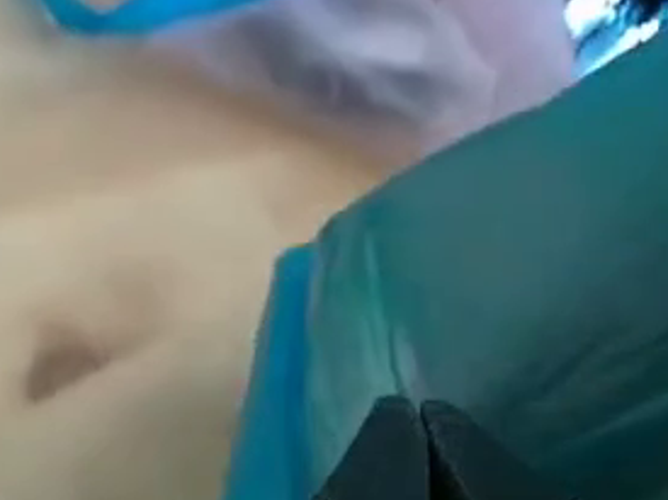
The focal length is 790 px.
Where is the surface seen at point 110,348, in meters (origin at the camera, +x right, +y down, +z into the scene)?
(-0.056, 0.025, 0.197)

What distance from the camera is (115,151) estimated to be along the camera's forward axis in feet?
0.802

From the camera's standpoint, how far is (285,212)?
0.951ft

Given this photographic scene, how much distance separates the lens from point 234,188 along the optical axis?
0.277 metres

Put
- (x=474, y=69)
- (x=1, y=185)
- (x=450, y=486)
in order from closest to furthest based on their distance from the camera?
(x=450, y=486) → (x=1, y=185) → (x=474, y=69)

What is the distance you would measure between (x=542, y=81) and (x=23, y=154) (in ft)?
0.891

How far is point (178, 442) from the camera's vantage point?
0.638ft

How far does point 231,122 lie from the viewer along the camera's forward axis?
0.301m

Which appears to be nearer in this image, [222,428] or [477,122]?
[222,428]

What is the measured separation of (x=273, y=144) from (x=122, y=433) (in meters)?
0.156

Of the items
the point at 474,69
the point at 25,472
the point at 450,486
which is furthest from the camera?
the point at 474,69

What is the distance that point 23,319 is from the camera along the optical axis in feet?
0.606

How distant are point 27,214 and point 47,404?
0.179 feet

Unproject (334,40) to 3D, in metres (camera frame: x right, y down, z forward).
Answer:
(0.000, -0.083, 0.318)

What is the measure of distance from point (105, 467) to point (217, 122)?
0.500 feet

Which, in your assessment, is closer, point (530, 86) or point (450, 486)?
point (450, 486)

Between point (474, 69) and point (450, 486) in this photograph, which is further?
point (474, 69)

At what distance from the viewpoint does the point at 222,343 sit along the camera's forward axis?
0.744 feet

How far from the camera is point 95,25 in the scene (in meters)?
0.253

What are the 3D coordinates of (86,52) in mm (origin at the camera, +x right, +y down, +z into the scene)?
(-81, -64, 263)

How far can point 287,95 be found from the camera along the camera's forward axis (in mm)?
317

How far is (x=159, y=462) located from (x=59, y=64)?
0.133 m

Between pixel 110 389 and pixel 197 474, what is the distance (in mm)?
30
